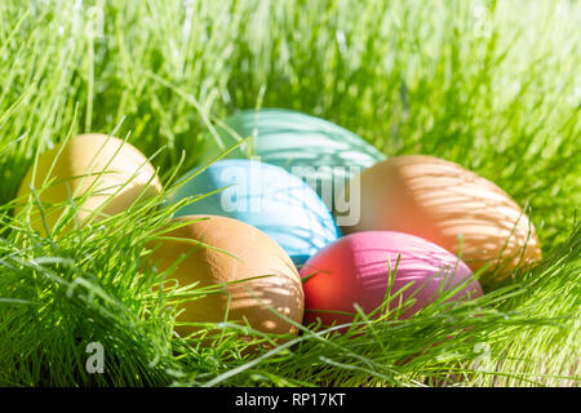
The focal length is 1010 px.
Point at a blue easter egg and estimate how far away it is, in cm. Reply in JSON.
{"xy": [296, 147], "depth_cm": 33.0}
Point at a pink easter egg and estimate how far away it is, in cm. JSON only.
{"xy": [372, 271], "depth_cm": 27.3}
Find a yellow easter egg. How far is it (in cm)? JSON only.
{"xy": [87, 181], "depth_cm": 28.7}
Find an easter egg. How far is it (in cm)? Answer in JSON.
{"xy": [448, 212], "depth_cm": 30.3}
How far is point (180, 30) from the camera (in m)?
0.360
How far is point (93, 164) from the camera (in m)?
0.293
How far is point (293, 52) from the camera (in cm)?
39.8
